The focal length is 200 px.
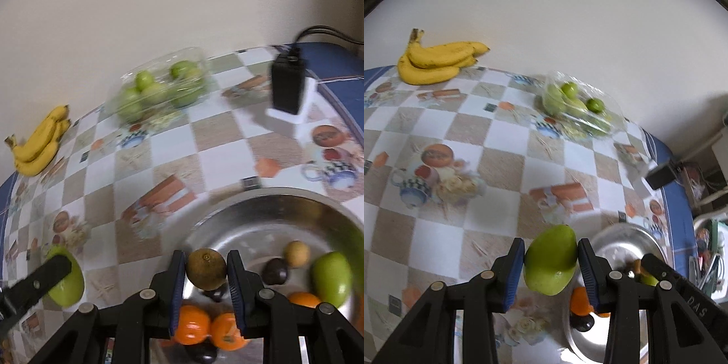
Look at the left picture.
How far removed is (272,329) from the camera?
5.0cm

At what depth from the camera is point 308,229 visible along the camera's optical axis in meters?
0.167

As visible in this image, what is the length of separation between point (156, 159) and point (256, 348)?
0.867 feet

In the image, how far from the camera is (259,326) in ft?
0.188

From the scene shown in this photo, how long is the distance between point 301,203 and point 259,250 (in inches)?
2.46

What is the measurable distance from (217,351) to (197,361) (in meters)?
0.022

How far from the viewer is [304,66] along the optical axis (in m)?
0.158

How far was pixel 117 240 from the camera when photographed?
24.7cm

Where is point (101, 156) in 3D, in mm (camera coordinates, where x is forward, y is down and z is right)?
(337, -47, -142)

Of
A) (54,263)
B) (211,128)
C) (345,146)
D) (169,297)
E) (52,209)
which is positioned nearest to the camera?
(169,297)

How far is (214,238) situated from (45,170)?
0.447 meters

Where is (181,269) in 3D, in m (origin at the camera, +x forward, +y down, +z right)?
(0.101, 0.047, -0.001)

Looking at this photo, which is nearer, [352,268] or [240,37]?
[352,268]

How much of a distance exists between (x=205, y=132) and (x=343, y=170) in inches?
7.47

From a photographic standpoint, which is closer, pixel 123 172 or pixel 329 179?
pixel 329 179

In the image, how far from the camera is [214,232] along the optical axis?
19.1 cm

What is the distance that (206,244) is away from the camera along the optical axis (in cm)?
19.2

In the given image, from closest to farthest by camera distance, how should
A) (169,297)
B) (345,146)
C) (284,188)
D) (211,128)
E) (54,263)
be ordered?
1. (169,297)
2. (54,263)
3. (284,188)
4. (345,146)
5. (211,128)

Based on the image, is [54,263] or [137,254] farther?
[137,254]

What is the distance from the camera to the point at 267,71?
0.305 meters

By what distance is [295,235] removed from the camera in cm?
17.2

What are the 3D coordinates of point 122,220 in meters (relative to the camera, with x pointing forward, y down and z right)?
(0.258, 0.050, -0.080)

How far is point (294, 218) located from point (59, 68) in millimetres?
522
